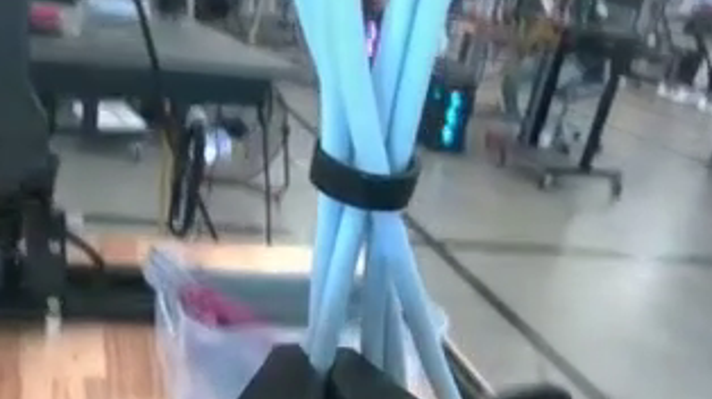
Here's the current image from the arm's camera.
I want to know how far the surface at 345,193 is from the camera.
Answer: 0.10 m
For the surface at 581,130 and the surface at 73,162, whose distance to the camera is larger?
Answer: The surface at 581,130
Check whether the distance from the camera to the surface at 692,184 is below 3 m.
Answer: No
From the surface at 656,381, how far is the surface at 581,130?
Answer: 2.84 m
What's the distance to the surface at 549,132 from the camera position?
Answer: 5.26 m
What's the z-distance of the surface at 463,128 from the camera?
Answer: 5.13 m
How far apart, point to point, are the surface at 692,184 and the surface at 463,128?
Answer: 1.76 m
